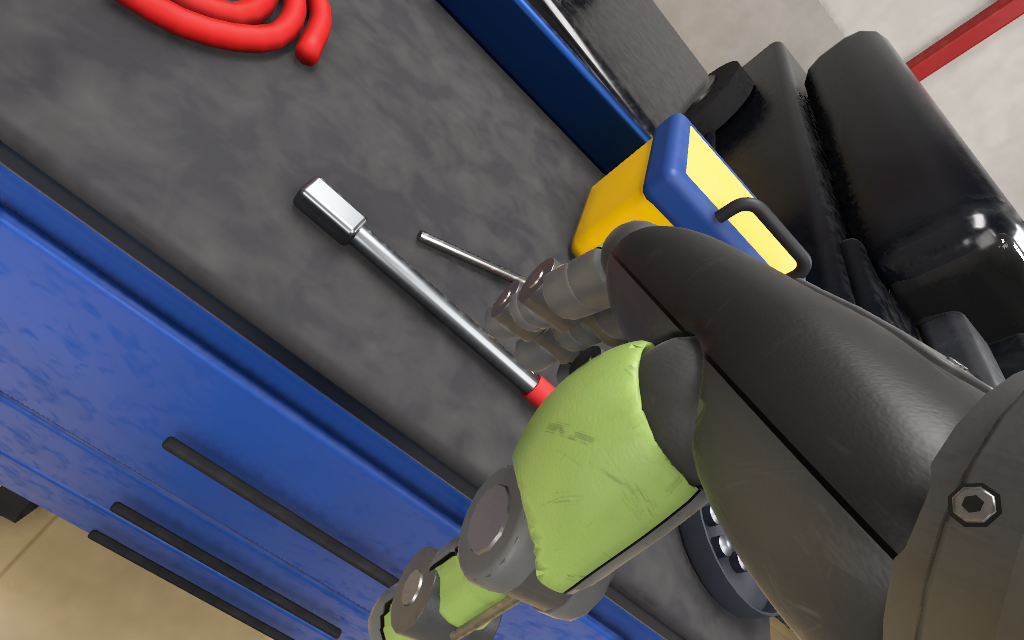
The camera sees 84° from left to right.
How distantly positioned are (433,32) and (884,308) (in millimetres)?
1954

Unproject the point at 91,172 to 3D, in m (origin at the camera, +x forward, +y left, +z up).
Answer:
(0.394, 0.292, 0.102)

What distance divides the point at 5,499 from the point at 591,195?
3.621 feet

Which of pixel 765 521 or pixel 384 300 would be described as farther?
pixel 384 300

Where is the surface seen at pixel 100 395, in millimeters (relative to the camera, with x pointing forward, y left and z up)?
(576, 417, -77)

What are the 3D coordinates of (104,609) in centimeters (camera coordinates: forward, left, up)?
(109.1, 78.3, -55.6)

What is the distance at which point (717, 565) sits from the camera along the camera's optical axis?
0.600 m

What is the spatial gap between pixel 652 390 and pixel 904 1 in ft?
22.827

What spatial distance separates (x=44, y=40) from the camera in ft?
1.361

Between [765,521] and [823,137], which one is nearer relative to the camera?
[765,521]

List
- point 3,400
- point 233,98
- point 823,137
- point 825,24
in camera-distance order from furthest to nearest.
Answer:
point 825,24 → point 823,137 → point 3,400 → point 233,98

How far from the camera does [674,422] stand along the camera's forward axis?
8.5 cm

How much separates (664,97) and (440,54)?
193.0 cm

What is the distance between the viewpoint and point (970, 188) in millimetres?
2126

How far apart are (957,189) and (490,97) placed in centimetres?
217.2

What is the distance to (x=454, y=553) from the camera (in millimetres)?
116

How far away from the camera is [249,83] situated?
52.5 centimetres

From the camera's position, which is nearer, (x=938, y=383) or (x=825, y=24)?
(x=938, y=383)

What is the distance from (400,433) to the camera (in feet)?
1.616

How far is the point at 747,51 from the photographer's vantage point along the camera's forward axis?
583.2 cm

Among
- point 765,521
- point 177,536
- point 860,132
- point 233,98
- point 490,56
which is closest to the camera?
point 765,521

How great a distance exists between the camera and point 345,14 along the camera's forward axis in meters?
0.673

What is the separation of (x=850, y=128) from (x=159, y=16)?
10.836ft
